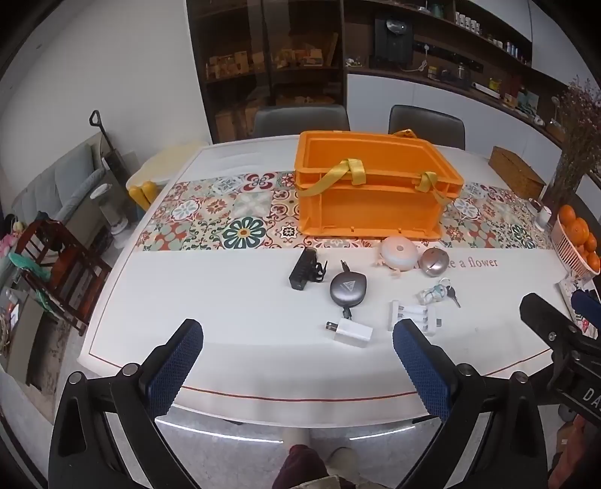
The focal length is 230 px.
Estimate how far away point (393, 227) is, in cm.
41.4
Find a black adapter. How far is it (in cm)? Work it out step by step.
Position in the image: (303, 269)
Edges: (299, 290), (317, 257)
Size in the image = sqrt((317 - 299)^2 + (290 - 257)^2) = 38 px
Physical size: about 6.3 cm
Distance = focal length * physical size / size in the image = 230 * 6.3 / 38 = 38.1 cm
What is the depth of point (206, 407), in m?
0.24
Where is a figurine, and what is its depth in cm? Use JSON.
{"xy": [437, 293], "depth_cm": 31.4}
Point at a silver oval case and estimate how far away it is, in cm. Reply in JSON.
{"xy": [434, 261], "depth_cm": 34.8}
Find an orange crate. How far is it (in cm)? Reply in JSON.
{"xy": [370, 210], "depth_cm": 39.0}
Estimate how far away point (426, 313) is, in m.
0.31
